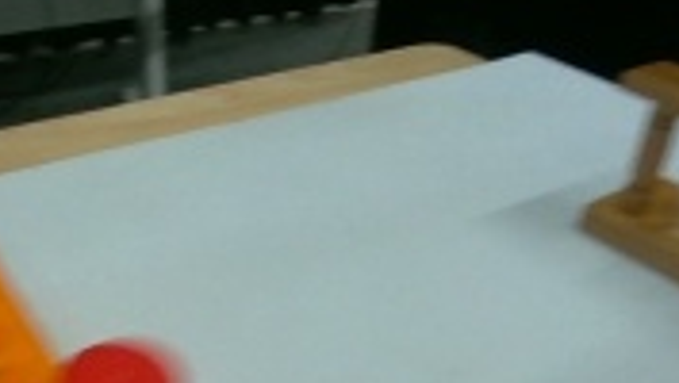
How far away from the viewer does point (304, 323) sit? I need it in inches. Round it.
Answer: 14
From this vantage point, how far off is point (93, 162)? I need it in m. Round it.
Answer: 0.46
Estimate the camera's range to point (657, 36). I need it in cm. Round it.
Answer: 118
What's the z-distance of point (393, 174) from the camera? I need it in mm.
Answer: 474
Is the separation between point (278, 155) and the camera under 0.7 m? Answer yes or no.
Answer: Yes
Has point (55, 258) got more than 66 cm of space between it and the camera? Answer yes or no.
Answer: No
